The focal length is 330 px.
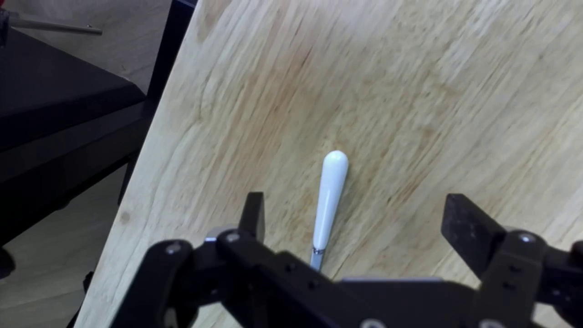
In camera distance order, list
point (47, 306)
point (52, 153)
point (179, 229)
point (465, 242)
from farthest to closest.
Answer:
point (47, 306)
point (52, 153)
point (179, 229)
point (465, 242)

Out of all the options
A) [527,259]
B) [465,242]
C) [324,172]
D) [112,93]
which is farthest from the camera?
[112,93]

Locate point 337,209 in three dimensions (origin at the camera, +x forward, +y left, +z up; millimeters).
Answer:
(198, -27, -26)

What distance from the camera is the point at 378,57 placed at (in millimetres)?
168

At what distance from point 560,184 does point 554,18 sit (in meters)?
0.088

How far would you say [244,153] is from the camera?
18.9 cm

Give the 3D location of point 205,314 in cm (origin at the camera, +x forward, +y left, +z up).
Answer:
(23.0, 6.0, -10.2)

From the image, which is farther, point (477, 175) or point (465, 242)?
point (477, 175)

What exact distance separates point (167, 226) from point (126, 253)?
0.121 feet

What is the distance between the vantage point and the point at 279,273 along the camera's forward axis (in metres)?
0.090

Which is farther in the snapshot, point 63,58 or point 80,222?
point 80,222

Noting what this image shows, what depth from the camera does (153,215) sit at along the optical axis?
0.206 metres

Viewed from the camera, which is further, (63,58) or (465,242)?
(63,58)

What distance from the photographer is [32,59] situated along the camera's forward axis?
71.0cm

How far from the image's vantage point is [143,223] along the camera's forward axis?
20.8cm

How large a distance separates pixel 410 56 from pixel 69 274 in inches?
51.34

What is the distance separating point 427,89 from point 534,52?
2.06 inches

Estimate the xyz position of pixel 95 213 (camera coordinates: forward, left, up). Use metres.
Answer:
(1.029, 0.607, -0.148)

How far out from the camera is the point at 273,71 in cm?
17.3

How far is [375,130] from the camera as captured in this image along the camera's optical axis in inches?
7.11

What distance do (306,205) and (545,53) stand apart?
144mm

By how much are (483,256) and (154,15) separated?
92.0cm

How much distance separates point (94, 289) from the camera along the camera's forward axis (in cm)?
22.8
